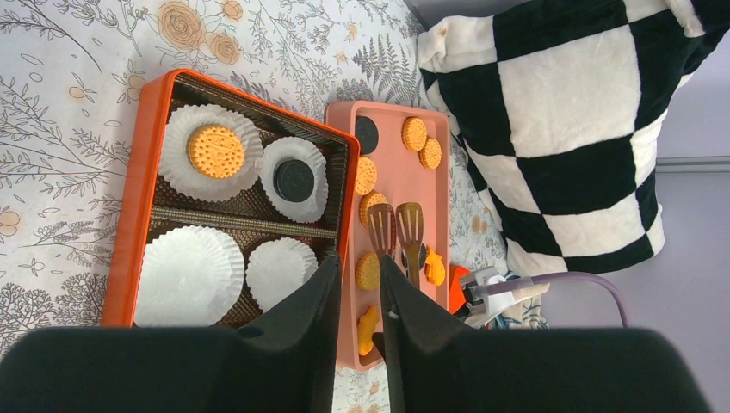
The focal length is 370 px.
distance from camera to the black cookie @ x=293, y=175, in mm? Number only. 392
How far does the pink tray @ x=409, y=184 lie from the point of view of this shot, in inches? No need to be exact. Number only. 22
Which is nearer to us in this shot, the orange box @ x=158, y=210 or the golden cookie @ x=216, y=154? orange box
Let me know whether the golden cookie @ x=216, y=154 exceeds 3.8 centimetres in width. yes
